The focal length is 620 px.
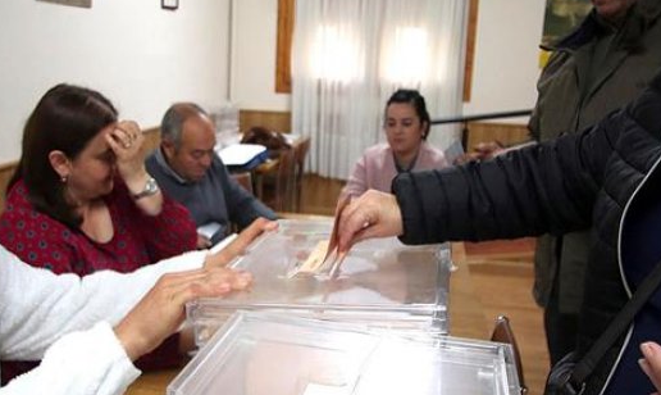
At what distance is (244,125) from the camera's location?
5.74m

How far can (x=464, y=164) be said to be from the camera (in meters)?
1.18

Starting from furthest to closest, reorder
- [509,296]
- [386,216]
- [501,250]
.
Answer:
[501,250] > [509,296] > [386,216]

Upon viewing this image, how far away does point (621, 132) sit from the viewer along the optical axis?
0.92 meters

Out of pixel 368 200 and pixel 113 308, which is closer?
pixel 368 200

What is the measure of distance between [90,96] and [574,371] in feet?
5.01

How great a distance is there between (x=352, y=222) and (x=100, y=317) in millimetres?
640

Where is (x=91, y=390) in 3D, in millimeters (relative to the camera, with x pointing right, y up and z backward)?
(-342, -276, -893)

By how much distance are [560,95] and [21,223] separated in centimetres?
160

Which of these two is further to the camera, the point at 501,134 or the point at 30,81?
the point at 501,134

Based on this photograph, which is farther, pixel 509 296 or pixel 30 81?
pixel 509 296

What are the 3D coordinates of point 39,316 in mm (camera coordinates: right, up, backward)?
(-632, -257, -1356)

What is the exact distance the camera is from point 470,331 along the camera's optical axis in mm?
1441

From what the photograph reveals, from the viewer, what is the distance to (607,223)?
0.87 metres

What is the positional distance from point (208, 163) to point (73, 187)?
29.9 inches

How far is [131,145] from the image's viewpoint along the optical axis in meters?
1.86

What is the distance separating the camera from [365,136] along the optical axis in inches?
212

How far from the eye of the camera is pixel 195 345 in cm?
127

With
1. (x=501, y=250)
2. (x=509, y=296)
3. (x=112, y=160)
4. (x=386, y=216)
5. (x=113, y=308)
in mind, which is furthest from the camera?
(x=501, y=250)

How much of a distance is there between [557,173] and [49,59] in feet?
8.58

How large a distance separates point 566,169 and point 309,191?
4.61m

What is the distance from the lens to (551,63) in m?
2.13

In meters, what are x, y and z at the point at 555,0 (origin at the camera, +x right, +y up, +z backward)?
(1.81, 1.58, -4.98)
